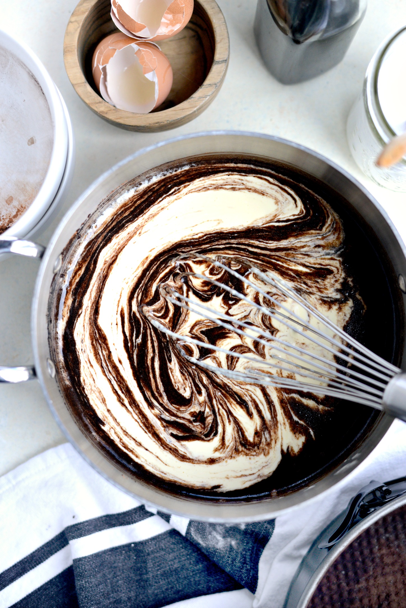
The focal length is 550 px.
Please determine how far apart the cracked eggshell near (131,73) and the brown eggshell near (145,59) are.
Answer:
1.2 cm
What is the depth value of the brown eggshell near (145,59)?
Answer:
31.8 cm
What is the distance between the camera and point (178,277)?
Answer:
32.9 cm
